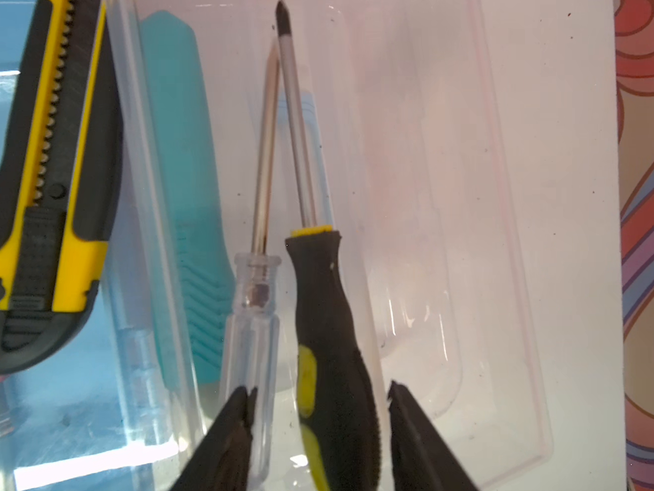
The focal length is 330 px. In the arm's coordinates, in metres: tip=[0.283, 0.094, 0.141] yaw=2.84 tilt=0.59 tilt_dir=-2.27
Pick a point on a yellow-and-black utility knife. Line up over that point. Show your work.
Yellow-and-black utility knife: pixel (46, 216)
Going straight down, the gripper lands at: (305, 394)
Offset right in the image ≈ -0.084 m
Offset up in the image ≈ 0.050 m
Image right, in the arm's axes = (cos(yaw), sin(yaw)) = (cos(2.84), sin(2.84)) = (-0.955, 0.297)
Image up, in the arm's axes = (-sin(yaw), cos(yaw)) = (-0.297, -0.955)
Move = offset right × image right + offset up × image up = -0.084 × (-0.955, 0.297) + 0.050 × (-0.297, -0.955) = (0.065, -0.073) m
Target = tip + move = (0.283, 0.094) + (0.065, -0.073) = (0.348, 0.021) m
Length of the move = √(0.065² + (-0.073)²) = 0.098 m
Lined up to begin with (within 0.02 m)? 0.098 ≥ 0.02, so no
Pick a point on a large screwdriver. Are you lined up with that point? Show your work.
Large screwdriver: pixel (335, 390)
Going straight down, the gripper lands at: (305, 394)
Offset right in the image ≈ 0.009 m
Offset up in the image ≈ 0.001 m
Image right, in the arm's axes = (cos(yaw), sin(yaw)) = (cos(2.84), sin(2.84)) = (-0.955, 0.297)
Image up, in the arm's axes = (-sin(yaw), cos(yaw)) = (-0.297, -0.955)
Move = offset right × image right + offset up × image up = 0.009 × (-0.955, 0.297) + 0.001 × (-0.297, -0.955) = (-0.009, 0.002) m
Target = tip + move = (0.283, 0.094) + (-0.009, 0.002) = (0.274, 0.096) m
Length of the move = √((-0.009)² + 0.002²) = 0.009 m
Lined up (within 0.02 m)? 0.009 < 0.02, so yes
